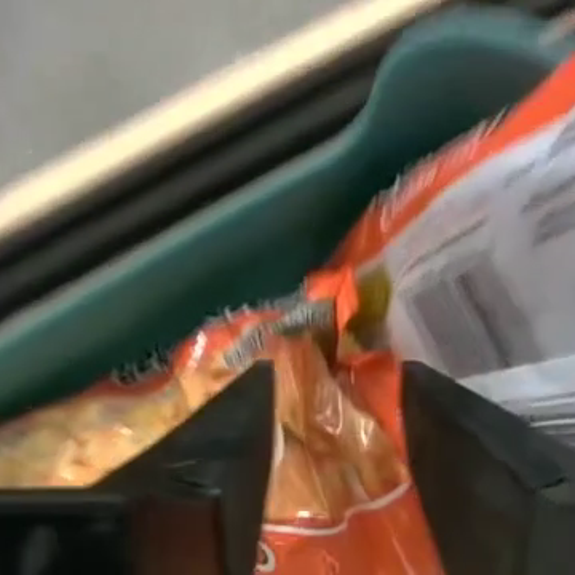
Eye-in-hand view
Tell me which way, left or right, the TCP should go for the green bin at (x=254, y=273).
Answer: left
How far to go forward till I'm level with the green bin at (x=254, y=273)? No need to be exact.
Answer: around 38 mm
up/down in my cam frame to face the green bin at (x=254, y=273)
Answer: up
